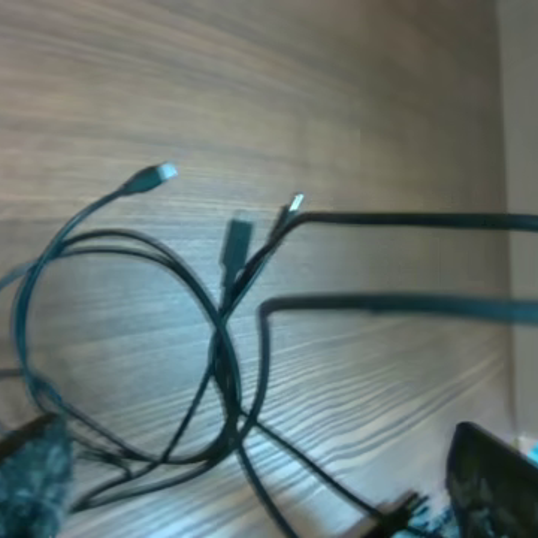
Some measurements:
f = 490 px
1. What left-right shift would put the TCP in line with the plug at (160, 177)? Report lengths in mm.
75mm to the left.
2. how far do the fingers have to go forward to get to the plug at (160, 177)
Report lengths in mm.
Around 272mm.
